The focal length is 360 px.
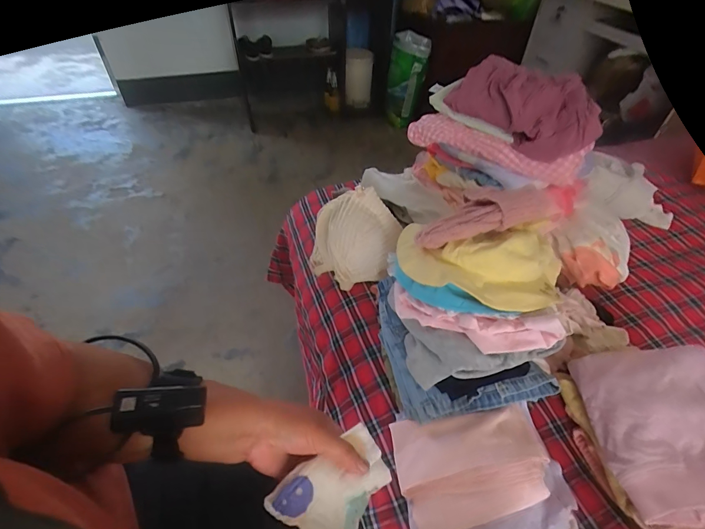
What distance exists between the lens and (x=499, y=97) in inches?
25.53

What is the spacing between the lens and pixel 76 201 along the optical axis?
166.5cm

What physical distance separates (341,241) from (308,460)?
0.367 metres

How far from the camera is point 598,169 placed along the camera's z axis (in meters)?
0.810

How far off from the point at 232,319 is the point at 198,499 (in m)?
0.793

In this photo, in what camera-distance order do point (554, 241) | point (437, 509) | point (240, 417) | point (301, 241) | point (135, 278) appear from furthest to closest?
point (135, 278) > point (301, 241) > point (554, 241) > point (437, 509) > point (240, 417)

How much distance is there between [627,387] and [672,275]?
0.468 meters

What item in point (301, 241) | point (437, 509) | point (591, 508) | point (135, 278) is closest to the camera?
point (437, 509)

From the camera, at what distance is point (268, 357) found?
1.115 m

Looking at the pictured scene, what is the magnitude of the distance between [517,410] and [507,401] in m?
0.017

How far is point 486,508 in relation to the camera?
0.387 metres

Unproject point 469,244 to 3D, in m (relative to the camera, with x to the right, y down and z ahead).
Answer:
(0.147, -0.025, 0.453)

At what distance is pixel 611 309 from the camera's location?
0.652 m

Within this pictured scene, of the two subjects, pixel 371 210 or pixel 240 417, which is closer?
pixel 240 417

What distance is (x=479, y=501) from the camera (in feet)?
1.284

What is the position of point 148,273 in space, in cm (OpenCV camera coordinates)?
(-76.6, 3.5, 135.2)

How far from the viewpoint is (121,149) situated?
2250 millimetres

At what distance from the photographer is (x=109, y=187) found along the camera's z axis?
1.755 metres

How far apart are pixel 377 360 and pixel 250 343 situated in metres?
0.685

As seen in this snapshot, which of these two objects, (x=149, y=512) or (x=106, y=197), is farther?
(x=106, y=197)

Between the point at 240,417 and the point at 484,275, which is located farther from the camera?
the point at 484,275

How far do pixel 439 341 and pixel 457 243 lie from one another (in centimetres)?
12.3

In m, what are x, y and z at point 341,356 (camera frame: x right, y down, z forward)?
(-0.017, 0.148, 0.580)
